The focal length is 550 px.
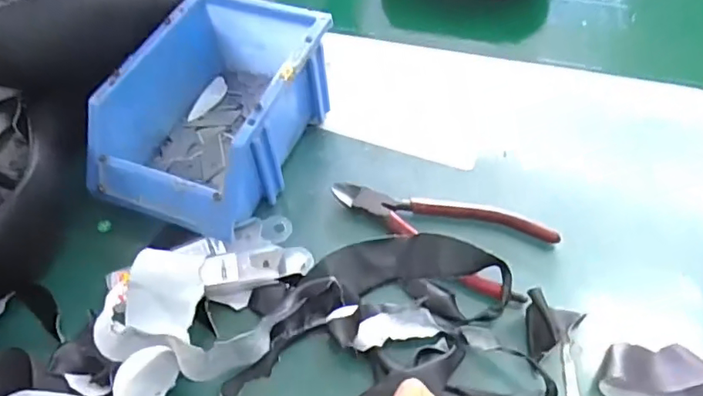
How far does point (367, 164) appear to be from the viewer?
0.437 meters

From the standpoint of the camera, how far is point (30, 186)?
34.5cm

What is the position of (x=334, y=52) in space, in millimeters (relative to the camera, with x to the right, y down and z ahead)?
(-16, -134, 517)

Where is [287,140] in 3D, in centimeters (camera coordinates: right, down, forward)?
(-4.9, -4.3, 42.8)

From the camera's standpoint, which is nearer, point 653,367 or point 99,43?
point 653,367

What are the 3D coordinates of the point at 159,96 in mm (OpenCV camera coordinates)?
(-148, -78, 433)

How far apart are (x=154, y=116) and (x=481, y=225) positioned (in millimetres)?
262

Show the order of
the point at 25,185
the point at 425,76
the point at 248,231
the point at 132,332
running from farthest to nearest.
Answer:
1. the point at 425,76
2. the point at 248,231
3. the point at 25,185
4. the point at 132,332

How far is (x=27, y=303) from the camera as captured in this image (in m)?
0.373

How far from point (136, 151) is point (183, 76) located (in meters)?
0.076

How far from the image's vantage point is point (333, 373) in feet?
1.080

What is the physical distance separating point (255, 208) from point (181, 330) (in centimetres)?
10.5

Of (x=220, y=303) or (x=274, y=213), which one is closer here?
(x=220, y=303)

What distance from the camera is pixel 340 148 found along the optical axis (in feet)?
1.464

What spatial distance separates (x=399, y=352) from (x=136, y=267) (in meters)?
0.171

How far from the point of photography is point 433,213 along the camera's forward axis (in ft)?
1.290

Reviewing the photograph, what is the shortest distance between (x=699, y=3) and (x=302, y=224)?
67.1cm

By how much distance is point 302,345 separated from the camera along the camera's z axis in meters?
0.341

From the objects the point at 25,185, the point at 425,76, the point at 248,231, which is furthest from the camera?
the point at 425,76

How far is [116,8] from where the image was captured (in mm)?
396

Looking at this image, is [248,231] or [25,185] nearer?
[25,185]

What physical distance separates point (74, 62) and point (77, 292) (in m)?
0.163

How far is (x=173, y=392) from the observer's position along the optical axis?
0.316m
